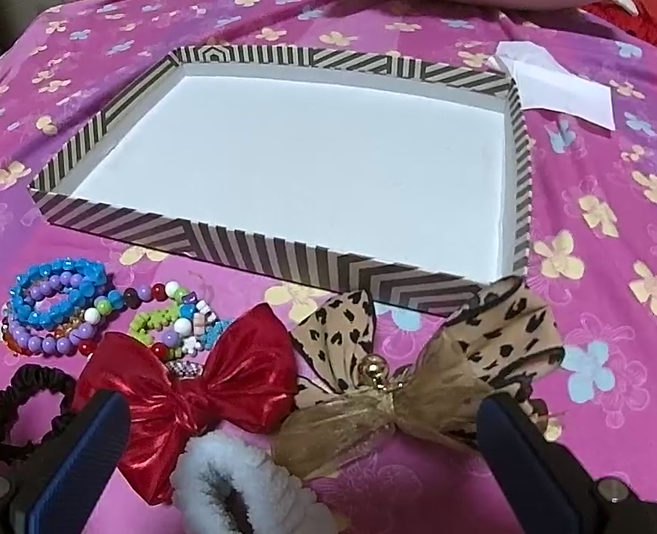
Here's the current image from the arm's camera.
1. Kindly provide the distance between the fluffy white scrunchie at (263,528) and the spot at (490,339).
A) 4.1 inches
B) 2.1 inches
A) 4.1 inches
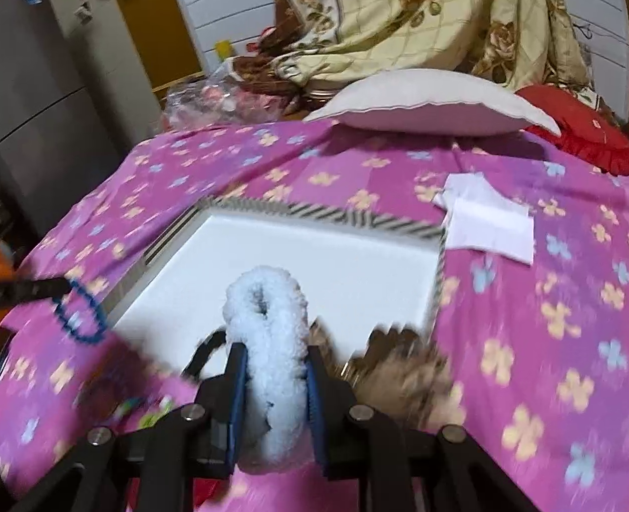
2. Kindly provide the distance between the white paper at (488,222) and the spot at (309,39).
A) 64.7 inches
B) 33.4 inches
B) 33.4 inches
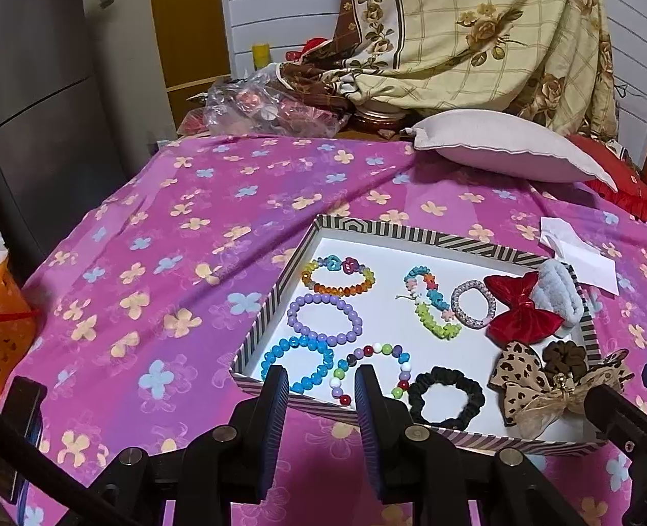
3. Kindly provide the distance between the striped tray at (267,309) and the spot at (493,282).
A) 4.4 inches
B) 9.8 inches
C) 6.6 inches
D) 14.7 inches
B) 9.8 inches
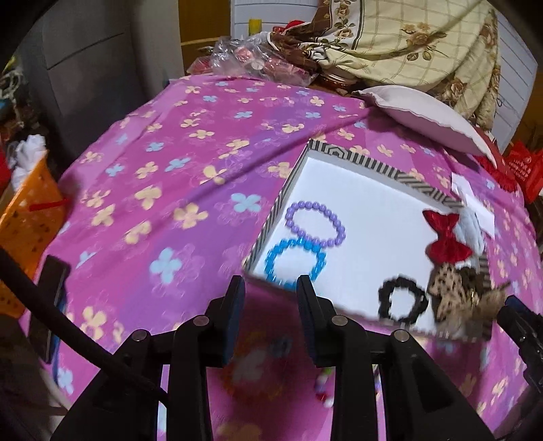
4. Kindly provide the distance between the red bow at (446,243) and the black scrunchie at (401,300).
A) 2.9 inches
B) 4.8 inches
B) 4.8 inches
